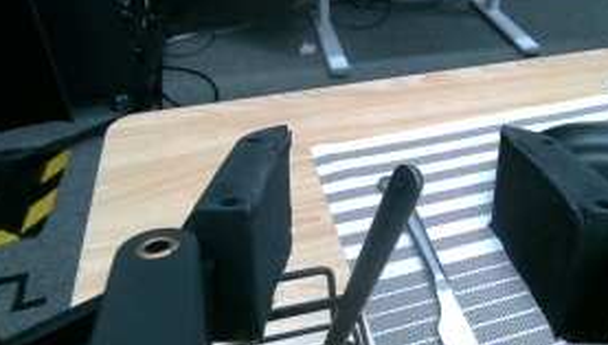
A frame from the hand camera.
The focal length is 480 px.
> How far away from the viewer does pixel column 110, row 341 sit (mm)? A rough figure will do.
54
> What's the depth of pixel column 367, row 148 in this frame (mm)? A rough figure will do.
436
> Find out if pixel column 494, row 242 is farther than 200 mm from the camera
yes
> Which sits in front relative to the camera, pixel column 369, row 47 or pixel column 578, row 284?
pixel column 578, row 284
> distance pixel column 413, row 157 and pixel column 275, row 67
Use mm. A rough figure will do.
1353
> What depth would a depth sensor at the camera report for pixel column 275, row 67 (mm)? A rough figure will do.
1712
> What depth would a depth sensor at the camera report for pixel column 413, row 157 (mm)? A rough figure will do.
424
